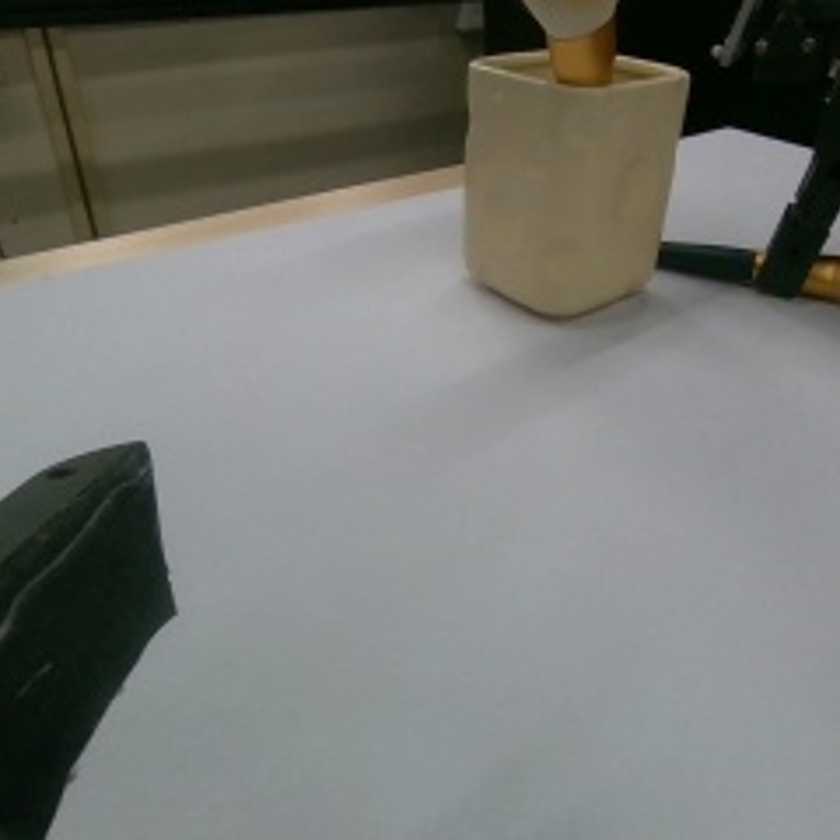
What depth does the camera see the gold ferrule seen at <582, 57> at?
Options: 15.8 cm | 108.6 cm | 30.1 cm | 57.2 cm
30.1 cm
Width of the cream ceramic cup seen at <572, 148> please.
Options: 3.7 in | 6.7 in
3.7 in
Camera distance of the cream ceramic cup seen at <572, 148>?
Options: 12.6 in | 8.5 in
12.6 in
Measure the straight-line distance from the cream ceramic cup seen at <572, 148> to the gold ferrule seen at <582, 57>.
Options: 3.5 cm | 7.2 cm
3.5 cm
